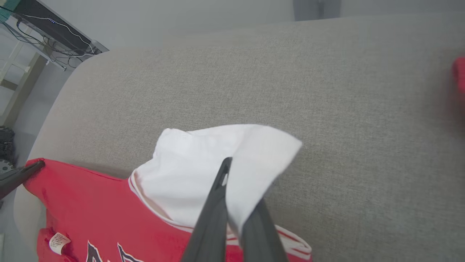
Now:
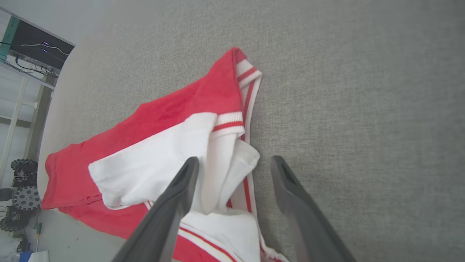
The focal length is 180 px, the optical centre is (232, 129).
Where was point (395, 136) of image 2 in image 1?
out of view
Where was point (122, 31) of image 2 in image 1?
[156, 112]
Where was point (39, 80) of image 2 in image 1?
[36, 48]
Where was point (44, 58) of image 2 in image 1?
[49, 30]
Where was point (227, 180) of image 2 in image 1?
out of view
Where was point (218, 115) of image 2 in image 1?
out of view
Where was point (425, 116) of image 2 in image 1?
out of view
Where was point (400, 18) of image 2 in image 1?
out of view
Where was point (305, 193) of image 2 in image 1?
on the gripper
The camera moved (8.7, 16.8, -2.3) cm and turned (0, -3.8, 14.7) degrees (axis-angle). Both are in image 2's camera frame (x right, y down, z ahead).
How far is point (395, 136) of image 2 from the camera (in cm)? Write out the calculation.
In image 1: out of view, so can't triangulate
Depth: about 9.2 cm
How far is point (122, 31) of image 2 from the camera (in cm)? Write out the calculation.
In image 1: (156, 112)
Lens distortion: small
With the camera's turn undone = (156, 112) rotated by (0, 3.8, -14.7) degrees = (168, 130)
Disparity in y = 130 - 31 = 99 px
Pixels from centre = 130 - 129 = 1 px
Depth = (focal length * move down - pixels from centre * move ahead) / disparity = (180 * 16.8 - 1 * (-2.3)) / 99 = (3024 - (-2.3)) / 99 = 3026.3 / 99 = 30.6 cm
